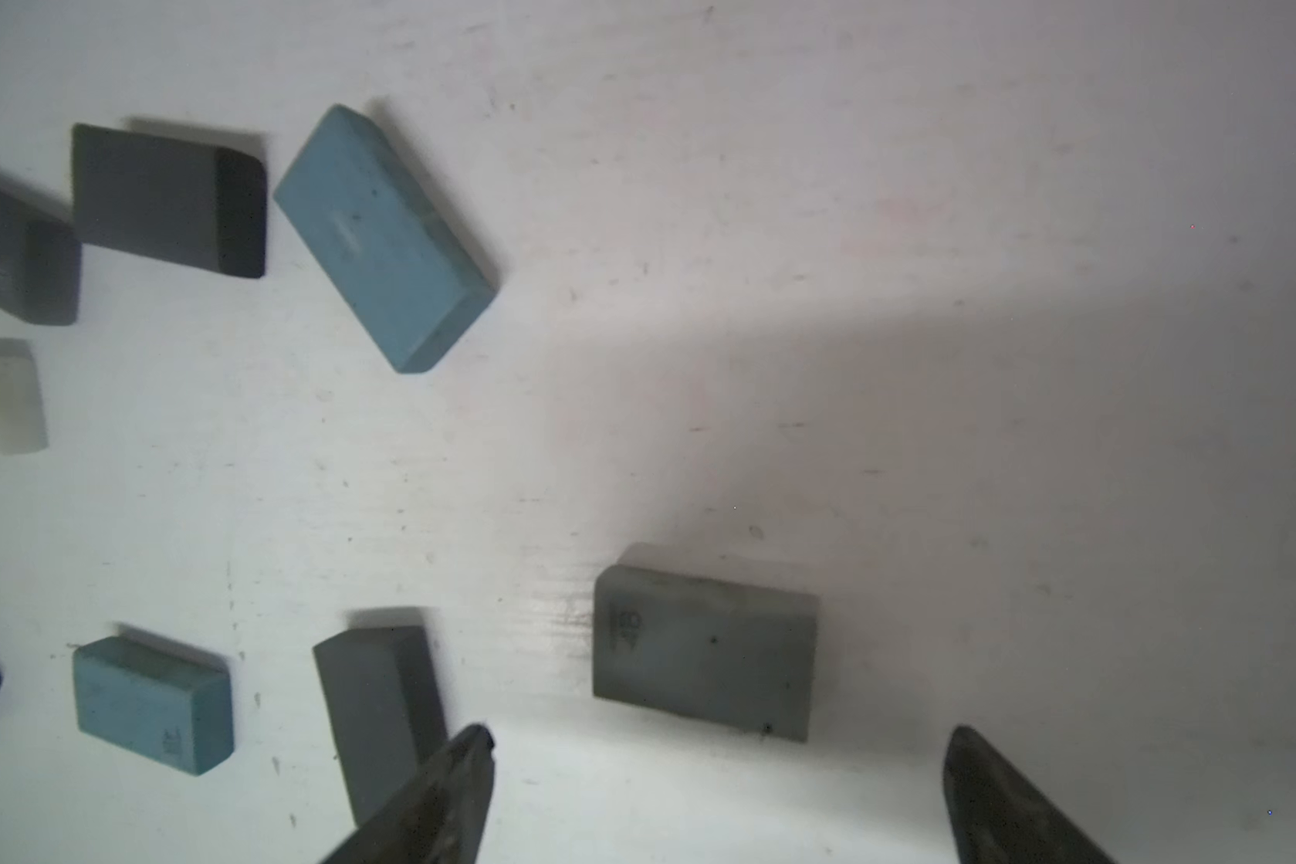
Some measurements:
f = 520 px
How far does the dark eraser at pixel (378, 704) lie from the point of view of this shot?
0.121 m
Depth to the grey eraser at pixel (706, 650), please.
0.100 m
